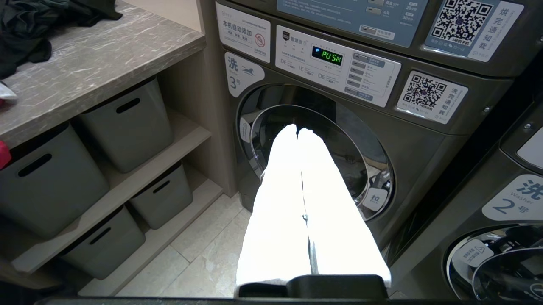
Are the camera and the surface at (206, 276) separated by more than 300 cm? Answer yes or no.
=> no
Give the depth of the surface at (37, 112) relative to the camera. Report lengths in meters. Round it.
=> 0.57 m
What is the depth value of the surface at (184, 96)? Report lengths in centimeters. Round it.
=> 109 cm
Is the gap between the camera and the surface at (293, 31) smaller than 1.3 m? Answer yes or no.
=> yes
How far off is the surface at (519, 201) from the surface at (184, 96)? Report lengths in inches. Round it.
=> 41 in
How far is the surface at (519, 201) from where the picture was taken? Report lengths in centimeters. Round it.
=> 53 cm
